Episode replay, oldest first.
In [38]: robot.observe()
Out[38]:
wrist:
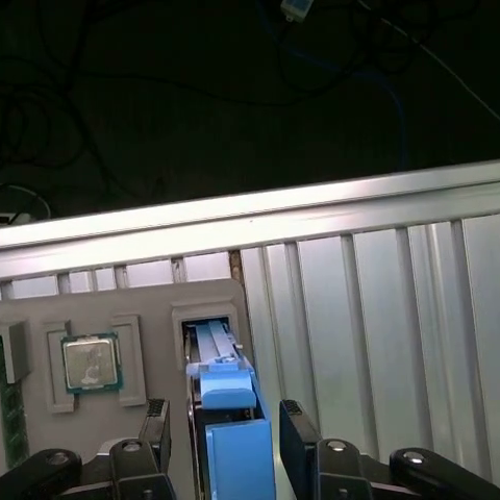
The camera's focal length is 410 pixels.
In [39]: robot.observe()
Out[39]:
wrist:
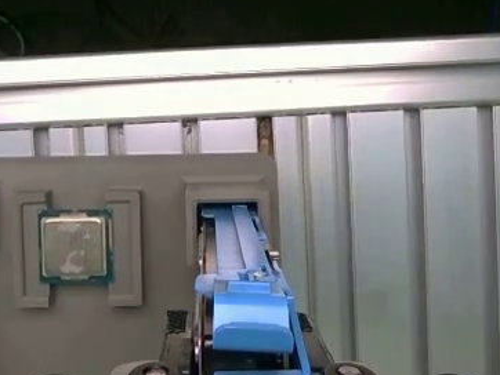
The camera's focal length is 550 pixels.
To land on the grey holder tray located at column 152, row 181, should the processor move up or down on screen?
up
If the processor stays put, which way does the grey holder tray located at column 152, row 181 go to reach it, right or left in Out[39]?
left
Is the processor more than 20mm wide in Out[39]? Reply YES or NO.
YES
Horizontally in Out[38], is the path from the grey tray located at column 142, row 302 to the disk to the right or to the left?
right
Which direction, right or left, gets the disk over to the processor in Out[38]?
left
